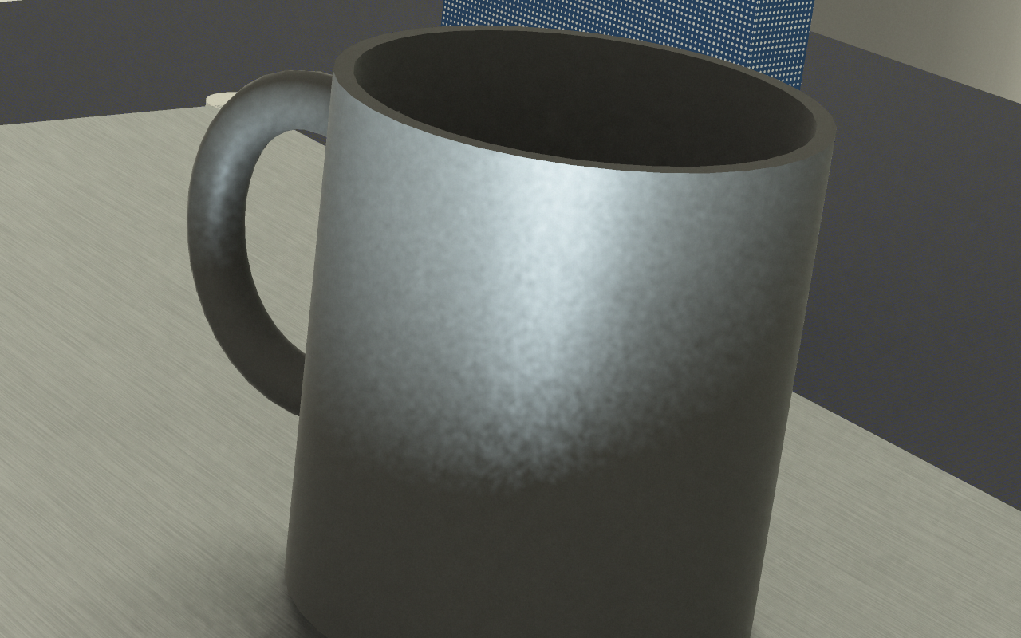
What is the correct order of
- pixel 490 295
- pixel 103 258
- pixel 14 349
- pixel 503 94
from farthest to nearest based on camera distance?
pixel 103 258
pixel 14 349
pixel 503 94
pixel 490 295

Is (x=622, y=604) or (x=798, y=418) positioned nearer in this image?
(x=622, y=604)

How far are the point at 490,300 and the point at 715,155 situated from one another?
2.86 inches

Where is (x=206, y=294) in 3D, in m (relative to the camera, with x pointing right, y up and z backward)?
(-0.052, 0.004, -0.440)

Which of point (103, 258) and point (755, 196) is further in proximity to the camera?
point (103, 258)

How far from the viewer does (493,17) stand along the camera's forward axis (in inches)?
166.53

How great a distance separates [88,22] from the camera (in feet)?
18.910

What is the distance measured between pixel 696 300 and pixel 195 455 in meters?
0.124

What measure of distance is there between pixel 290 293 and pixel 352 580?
156mm

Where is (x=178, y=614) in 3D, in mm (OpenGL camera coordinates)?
(-52, -46, -399)

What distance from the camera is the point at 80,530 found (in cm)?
42.2

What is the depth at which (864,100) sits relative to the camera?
5937mm

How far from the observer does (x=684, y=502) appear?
0.380 m

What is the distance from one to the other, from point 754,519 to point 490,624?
46 mm

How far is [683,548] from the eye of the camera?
384 mm

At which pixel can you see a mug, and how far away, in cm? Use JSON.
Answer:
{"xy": [528, 328], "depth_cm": 36.5}

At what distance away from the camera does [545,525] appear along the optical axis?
14.77 inches

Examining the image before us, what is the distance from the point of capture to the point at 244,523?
0.432m
